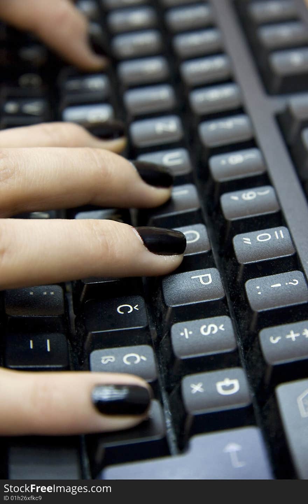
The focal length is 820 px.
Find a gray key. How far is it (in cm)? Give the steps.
Location: (206, 460)
Opposite edges: (100, 475), (265, 451)
Apparent size = √((265 − 100)² + (475 − 451)²) = 167 px
Physical size ≈ 3.4 cm
Depth = focal length × physical size ÷ apparent size = 820 × 3.4 ÷ 167 = 16.7 cm
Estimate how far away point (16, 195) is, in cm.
20.0
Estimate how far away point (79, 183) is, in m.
0.20
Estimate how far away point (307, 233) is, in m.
0.20
